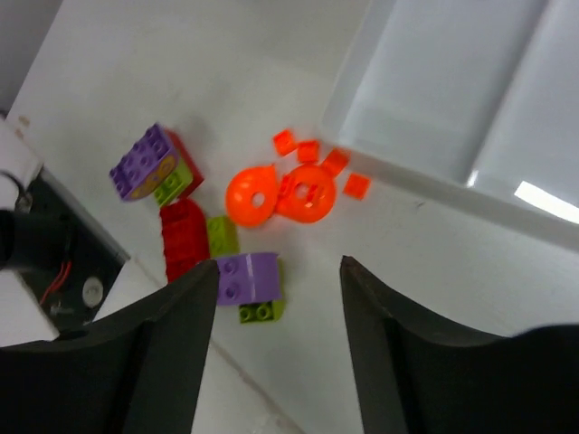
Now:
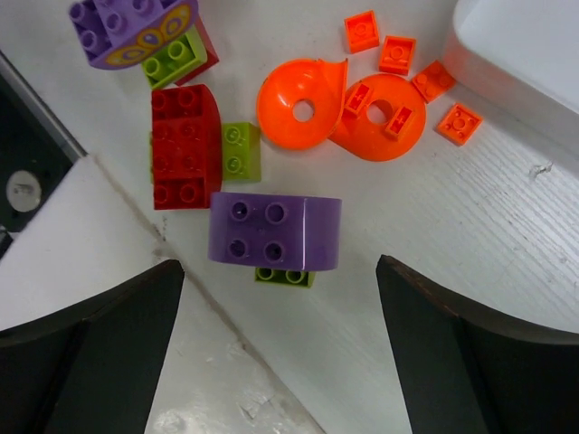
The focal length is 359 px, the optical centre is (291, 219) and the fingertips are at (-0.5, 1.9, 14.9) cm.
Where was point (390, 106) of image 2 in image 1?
[306, 185]
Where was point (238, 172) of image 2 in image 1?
[220, 248]
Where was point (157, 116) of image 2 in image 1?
[164, 223]
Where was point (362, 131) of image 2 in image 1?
[295, 204]
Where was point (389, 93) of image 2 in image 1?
[305, 177]
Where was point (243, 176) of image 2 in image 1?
[224, 251]
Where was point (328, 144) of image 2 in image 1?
[278, 217]
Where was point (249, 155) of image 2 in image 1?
[226, 236]
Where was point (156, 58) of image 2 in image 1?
[161, 187]
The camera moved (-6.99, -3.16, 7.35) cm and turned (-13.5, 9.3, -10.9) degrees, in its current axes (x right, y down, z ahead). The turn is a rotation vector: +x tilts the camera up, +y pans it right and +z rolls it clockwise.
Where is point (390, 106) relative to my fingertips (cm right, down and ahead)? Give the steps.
Same point in image 1: (306, 185)
Lens distortion: small
Without the rotation = (306, 185) rotated by (13.5, -9.3, 10.9) degrees = (262, 94)
Shift in x = 262 - 390 = -128 px
Pixels from centre = 262 - 291 = -29 px
Depth = (focal length * move right - pixels from centre * move ahead) / shift = (359 * (-6.99) - (-29) * 7.35) / (-128) = (-2509.41 - (-213.15)) / (-128) = -2296.26 / (-128) = 17.9 cm
Right of the camera = (x - centre x) * depth / focal length = (390 - 291) * 17.9 / 359 = 4.9 cm
Down from the camera = (y - centre y) * depth / focal length = (106 - 219) * 17.9 / 359 = -5.6 cm
From the fingertips = (right, down, depth) - fingertips = (4.9, -5.6, 17.9) - (-0.5, 1.9, 14.9) = (5.4, -7.5, 3.0) cm
Between the fingers? no
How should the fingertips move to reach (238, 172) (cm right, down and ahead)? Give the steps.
Same point in image 1: (220, 248)
Lens distortion: small
Without the rotation = (220, 248) rotated by (13.5, -9.3, 10.9) degrees = (159, 142)
Shift in x = 159 - 238 = -79 px
Pixels from centre = 159 - 291 = -132 px
Depth = (focal length * move right - pixels from centre * move ahead) / shift = (359 * (-6.99) - (-132) * 7.35) / (-79) = (-2509.41 - (-970.2)) / (-79) = -1539.21 / (-79) = 19.5 cm
Right of the camera = (x - centre x) * depth / focal length = (238 - 291) * 19.5 / 359 = -2.9 cm
Down from the camera = (y - centre y) * depth / focal length = (172 - 219) * 19.5 / 359 = -2.6 cm
From the fingertips = (right, down, depth) - fingertips = (-2.9, -2.6, 19.5) - (-0.5, 1.9, 14.9) = (-2.4, -4.5, 4.6) cm
Between the fingers? no
